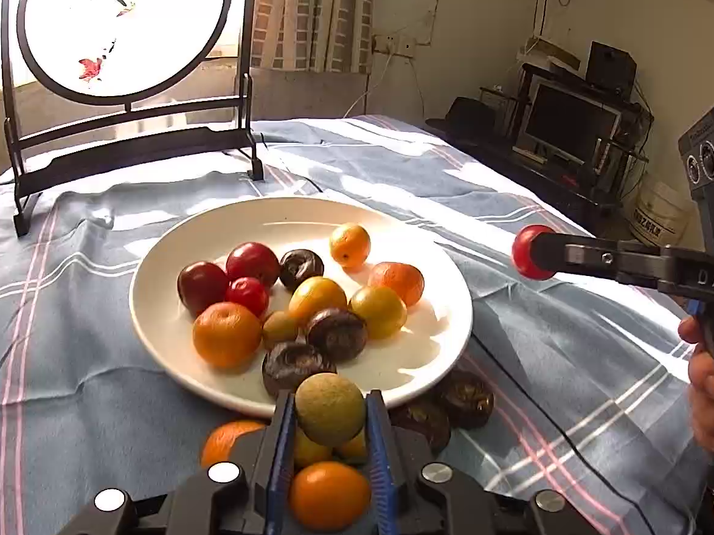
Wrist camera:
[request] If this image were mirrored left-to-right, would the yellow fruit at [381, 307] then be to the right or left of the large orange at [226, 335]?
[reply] left
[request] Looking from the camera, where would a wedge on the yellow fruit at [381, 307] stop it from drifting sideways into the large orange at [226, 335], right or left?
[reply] left
